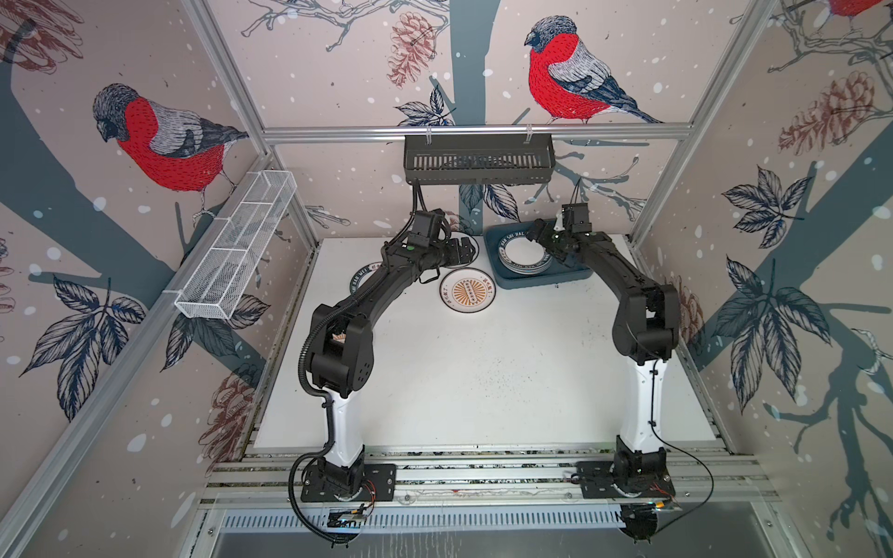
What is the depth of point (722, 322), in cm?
85.5
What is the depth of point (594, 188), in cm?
112.1
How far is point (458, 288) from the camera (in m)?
1.088
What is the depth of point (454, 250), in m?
0.830
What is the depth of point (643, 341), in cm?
59.7
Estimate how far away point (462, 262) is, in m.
0.837
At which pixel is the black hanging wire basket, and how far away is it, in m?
(530, 158), 0.951 m
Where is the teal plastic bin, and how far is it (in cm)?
(557, 272), 107.9 cm
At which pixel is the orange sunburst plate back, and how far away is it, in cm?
(463, 290), 107.9 cm
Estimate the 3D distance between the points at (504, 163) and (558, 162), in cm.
16.5
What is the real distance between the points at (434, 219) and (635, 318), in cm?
43.7
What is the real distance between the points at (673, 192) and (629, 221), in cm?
17.8
